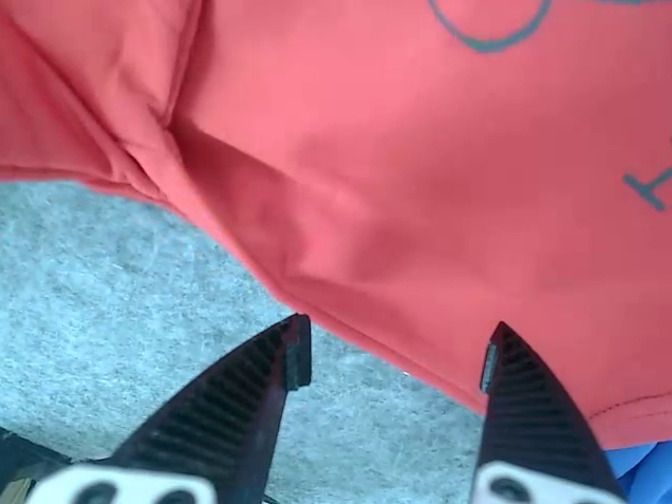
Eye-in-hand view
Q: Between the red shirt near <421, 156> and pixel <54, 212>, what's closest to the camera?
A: The red shirt near <421, 156> sits closer.
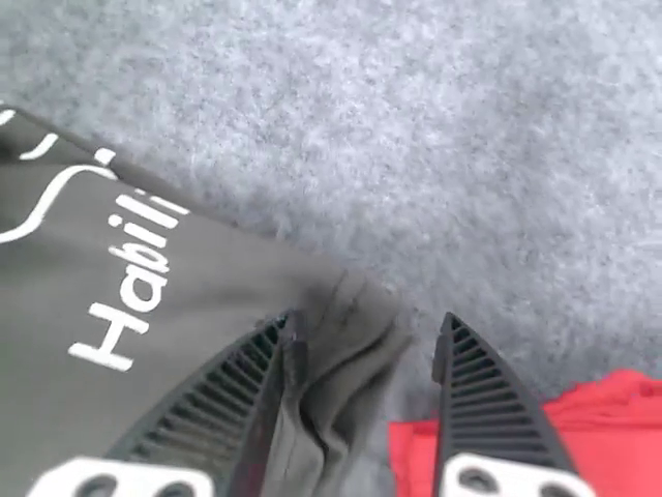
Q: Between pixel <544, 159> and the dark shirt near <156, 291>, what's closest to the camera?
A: The dark shirt near <156, 291> sits closer.
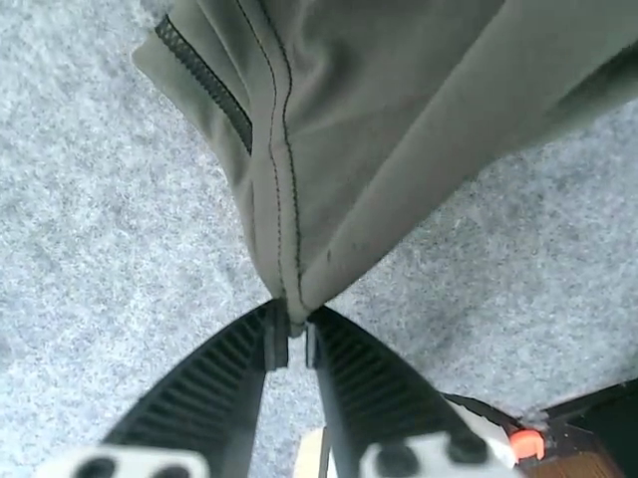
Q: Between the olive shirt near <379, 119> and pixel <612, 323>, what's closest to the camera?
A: The olive shirt near <379, 119> sits closer.
